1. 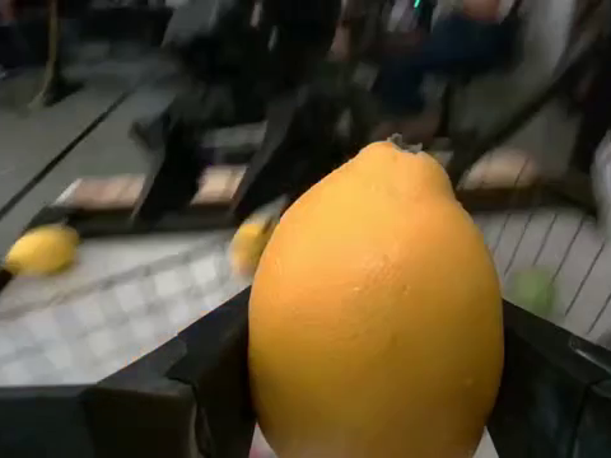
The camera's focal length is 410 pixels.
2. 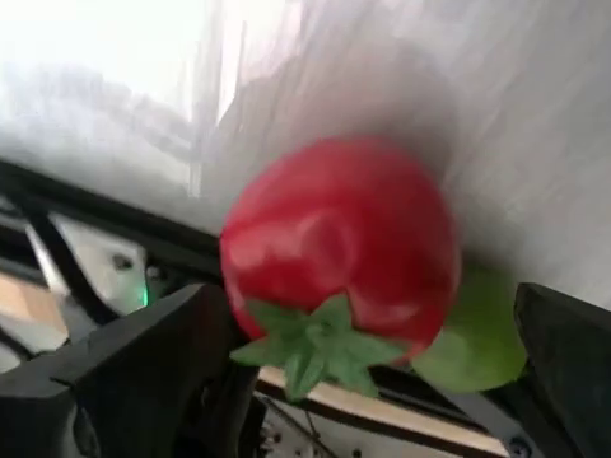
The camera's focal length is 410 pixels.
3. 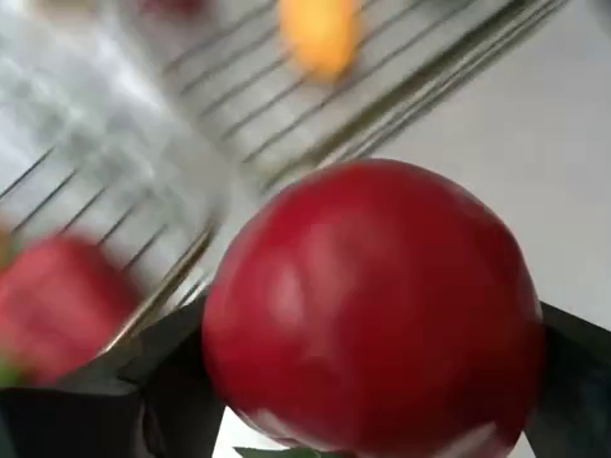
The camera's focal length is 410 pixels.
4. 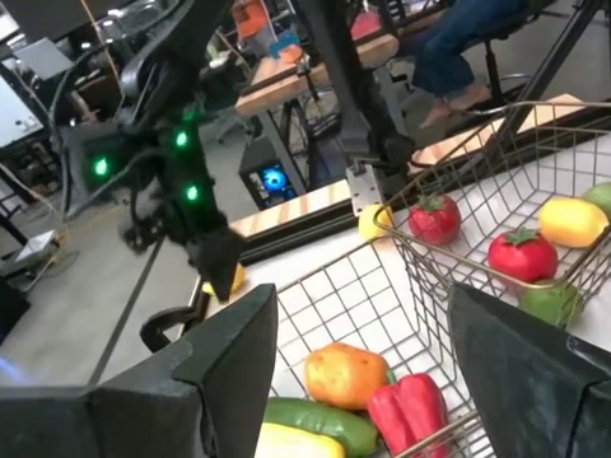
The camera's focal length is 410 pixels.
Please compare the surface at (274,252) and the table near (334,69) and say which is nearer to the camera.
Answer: That's the table near (334,69).
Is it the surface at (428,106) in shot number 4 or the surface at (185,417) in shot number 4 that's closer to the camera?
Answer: The surface at (185,417) in shot number 4 sits closer.
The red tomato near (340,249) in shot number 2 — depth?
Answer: It's roughly 9.0cm from the lens.
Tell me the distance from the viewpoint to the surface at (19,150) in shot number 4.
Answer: Its depth is about 438.3cm.
